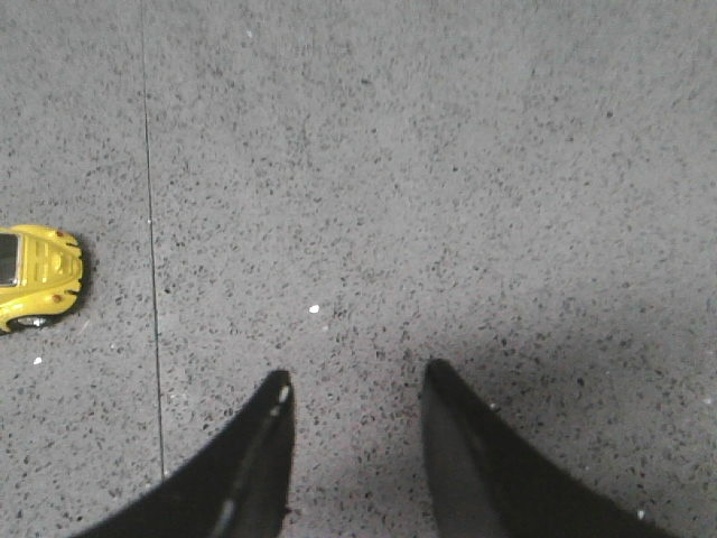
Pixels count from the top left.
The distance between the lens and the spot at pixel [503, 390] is 230 mm.
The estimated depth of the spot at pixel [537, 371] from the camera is 231 mm.
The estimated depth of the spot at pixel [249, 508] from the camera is 72 mm.
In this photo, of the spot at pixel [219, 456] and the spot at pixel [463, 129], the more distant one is the spot at pixel [463, 129].
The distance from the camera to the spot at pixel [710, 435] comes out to 215 mm.
